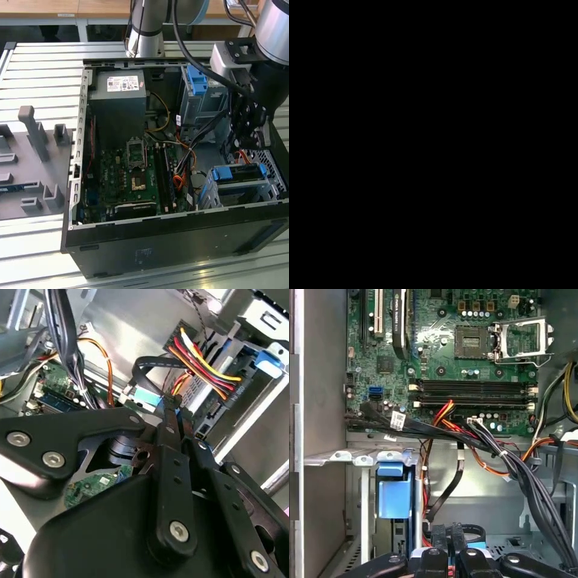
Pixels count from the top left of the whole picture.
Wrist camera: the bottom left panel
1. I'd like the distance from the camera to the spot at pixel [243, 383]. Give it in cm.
About 15.0 cm from the camera.
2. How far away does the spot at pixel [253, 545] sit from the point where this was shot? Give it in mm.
About 68 mm from the camera.
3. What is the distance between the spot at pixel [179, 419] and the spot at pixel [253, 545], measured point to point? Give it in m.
~0.089 m
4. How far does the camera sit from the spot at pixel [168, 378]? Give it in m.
Approximately 0.297 m.
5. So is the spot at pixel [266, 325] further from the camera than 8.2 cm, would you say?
yep
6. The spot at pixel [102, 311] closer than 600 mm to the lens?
yep
